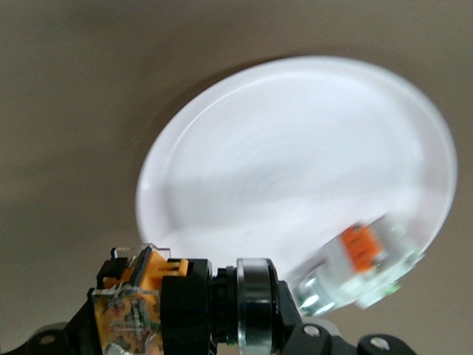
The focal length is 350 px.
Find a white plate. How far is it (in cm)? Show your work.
Location: (299, 149)
Edge pixels: (137, 202), (449, 132)
Size in pixels = √((449 - 137)² + (202 - 132)²) = 320 px
Physical size ≈ 17.9 cm
Distance from the camera = focal length · physical size / size in pixels = 350 · 17.9 / 320 = 19.6 cm
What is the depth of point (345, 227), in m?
0.235
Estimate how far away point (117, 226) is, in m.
0.235
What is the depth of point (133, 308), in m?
0.122
